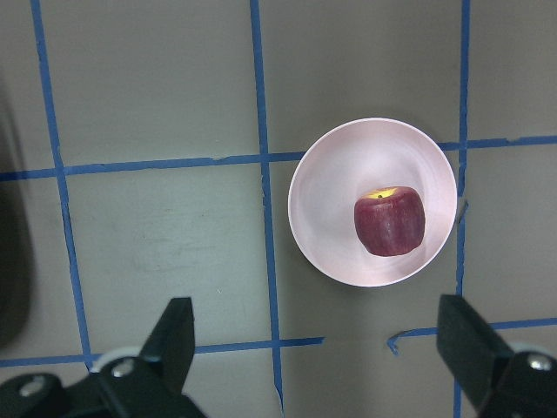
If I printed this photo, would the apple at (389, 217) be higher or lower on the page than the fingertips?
higher
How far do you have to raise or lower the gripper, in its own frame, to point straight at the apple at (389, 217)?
down: 1.0 in
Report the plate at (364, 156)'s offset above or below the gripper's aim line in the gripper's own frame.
up: 1.2 in
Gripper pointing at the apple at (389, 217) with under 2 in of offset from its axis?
no
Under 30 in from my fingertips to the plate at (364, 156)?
yes
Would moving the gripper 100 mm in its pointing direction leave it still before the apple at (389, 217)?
yes
